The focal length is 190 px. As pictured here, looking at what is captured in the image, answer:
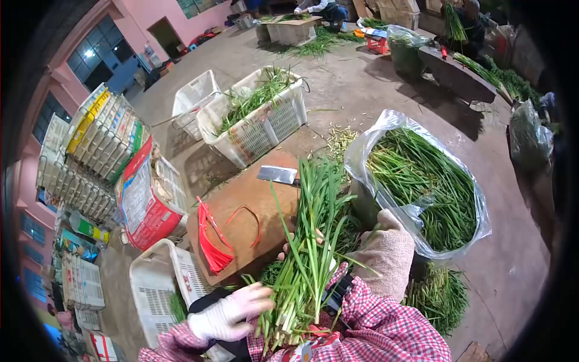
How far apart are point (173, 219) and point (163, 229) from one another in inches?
3.23

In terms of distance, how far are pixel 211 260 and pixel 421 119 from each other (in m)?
1.496

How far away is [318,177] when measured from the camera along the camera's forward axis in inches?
17.65

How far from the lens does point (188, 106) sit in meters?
1.703

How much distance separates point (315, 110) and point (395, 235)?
1.141m

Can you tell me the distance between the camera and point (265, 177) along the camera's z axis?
792 mm

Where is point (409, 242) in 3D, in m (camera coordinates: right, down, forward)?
(0.322, 0.169, 0.371)

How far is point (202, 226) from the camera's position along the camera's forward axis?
0.742m

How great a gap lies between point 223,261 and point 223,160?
2.845 feet

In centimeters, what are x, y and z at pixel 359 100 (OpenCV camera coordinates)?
(58.8, -58.6, 126.2)

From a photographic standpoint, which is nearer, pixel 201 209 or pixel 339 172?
pixel 339 172

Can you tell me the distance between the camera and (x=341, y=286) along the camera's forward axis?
13.15 inches

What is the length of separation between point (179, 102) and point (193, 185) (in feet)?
2.891

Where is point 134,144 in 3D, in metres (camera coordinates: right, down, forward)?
(-1.337, -0.287, 1.257)

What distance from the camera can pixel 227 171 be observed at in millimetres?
1300

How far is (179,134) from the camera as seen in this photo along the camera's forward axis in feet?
5.684

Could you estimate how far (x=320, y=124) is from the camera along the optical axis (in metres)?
1.234

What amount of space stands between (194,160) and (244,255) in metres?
1.153

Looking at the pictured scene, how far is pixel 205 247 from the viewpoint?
66.4 cm
